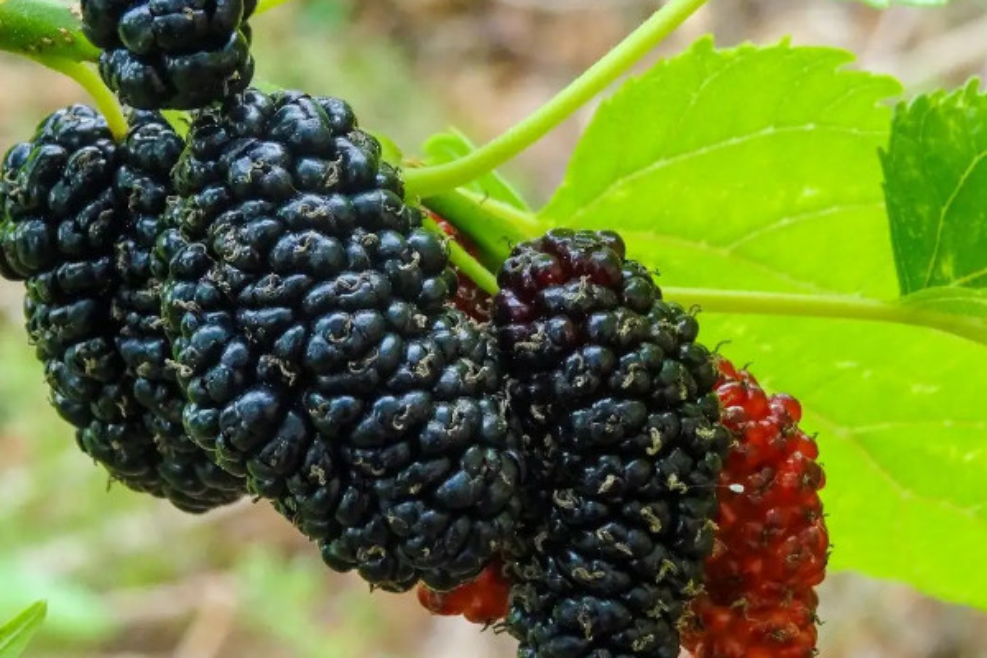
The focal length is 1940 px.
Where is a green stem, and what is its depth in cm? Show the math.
Position in the image: (816, 306)
Edges: (662, 290), (971, 329)
Size in pixels = √((971 − 662)² + (329 − 290)²) = 311 px
Physical size ≈ 1.7 cm
Distance = focal length × physical size ÷ size in pixels = 1940 × 1.7 ÷ 311 = 10.6 cm
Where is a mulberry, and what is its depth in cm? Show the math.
Position in the image: (336, 342)
Edges: (222, 111), (449, 584)
Size in pixels = √((449 − 222)² + (584 − 111)²) = 525 px
Physical size ≈ 2.5 cm
Distance = focal length × physical size ÷ size in pixels = 1940 × 2.5 ÷ 525 = 9.2 cm
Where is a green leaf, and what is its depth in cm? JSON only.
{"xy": [463, 148], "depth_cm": 12.4}
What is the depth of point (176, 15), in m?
0.091
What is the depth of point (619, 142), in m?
0.121
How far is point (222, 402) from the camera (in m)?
0.091
